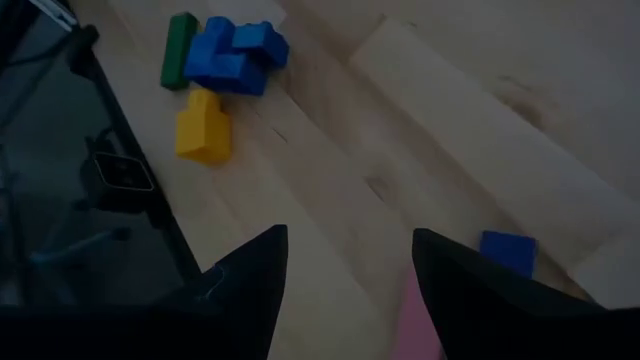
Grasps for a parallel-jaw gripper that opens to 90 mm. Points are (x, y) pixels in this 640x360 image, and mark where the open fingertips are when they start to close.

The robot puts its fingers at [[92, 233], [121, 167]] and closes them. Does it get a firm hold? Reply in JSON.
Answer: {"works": false, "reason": "finger_hits_object"}

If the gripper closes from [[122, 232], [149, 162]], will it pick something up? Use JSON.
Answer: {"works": true}

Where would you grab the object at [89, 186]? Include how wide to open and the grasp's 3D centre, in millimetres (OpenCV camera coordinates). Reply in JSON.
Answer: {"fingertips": [[102, 213], [148, 153]], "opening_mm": 75, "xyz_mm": [-180, 2, 293]}

